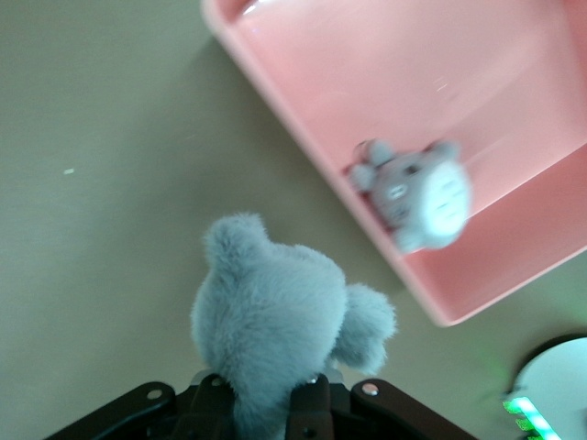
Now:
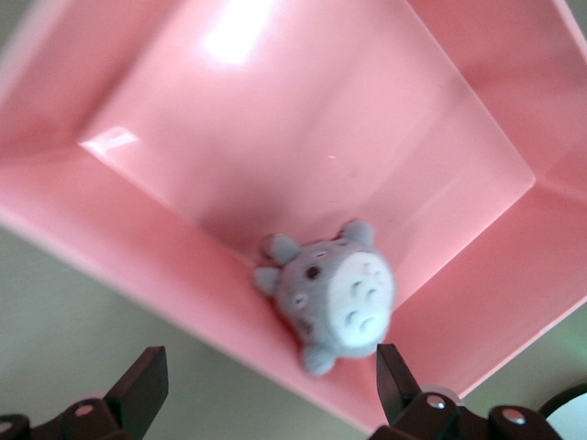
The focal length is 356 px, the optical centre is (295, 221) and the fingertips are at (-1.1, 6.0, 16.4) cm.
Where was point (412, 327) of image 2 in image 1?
[475, 239]
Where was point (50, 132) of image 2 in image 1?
out of view
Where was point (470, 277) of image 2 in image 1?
[527, 206]
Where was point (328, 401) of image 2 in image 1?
[413, 275]
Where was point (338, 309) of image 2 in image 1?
[432, 201]
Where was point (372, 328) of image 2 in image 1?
[453, 223]
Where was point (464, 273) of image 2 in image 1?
[522, 203]
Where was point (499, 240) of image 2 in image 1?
[556, 180]
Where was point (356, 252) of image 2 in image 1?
[448, 160]
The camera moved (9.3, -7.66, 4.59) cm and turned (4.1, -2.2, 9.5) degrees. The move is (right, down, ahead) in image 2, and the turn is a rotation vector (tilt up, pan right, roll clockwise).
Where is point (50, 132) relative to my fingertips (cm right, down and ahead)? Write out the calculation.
Same point in image 1: out of view, so can't triangulate
Depth ≈ 19.6 cm
Right of the camera ≈ -13.7 cm
Down from the camera ≈ -5.0 cm
From the fingertips = (right, down, depth) - fingertips = (-13.7, -5.0, 19.6) - (-1.1, 6.0, 16.4) = (-12.6, -11.0, 3.2) cm
Between the fingers? no
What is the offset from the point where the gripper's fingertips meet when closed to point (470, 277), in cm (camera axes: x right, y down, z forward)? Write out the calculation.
Same point in image 1: (527, 206)
Lens distortion: small
Without the rotation = (527, 206) rotated by (-4.1, 2.2, -9.5) degrees = (542, 191)
Parallax in y = 191 - 277 = -86 px
Pixels from centre = 191 - 221 = -30 px
Depth = (focal length * move down - pixels from centre * move ahead) / parallax = (356 * (-7.66) - (-30) * 4.59) / (-86) = (-2726.96 - (-137.7)) / (-86) = -2589.26 / (-86) = 30.1 cm
Right of the camera = (x - centre x) * depth / focal length = (470 - 295) * 30.1 / 356 = 14.8 cm
Down from the camera = (y - centre y) * depth / focal length = (277 - 221) * 30.1 / 356 = 4.7 cm
From the fingertips = (right, down, depth) - fingertips = (14.8, 4.7, 30.1) - (-1.1, 6.0, 16.4) = (15.9, -1.3, 13.7) cm
Between the fingers? no
